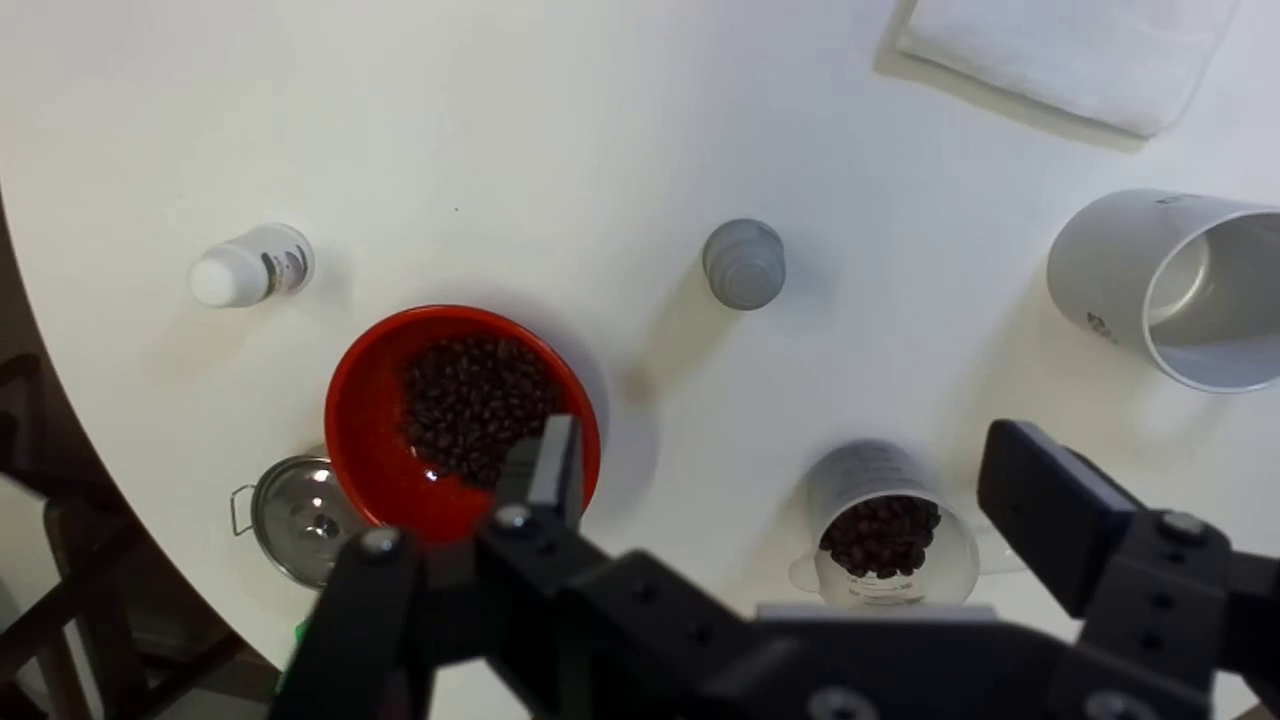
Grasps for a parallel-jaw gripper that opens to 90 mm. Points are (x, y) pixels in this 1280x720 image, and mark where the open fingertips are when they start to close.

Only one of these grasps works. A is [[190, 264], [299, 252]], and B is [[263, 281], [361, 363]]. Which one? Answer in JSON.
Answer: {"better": "A", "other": "finger_hits_object"}

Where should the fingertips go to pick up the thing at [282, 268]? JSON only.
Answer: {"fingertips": [[200, 219], [296, 320]]}

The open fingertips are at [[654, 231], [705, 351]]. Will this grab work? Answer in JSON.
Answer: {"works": false, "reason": "misses"}

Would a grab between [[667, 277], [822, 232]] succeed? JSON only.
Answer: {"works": true}

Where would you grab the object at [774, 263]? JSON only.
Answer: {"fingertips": [[691, 264], [803, 264]]}

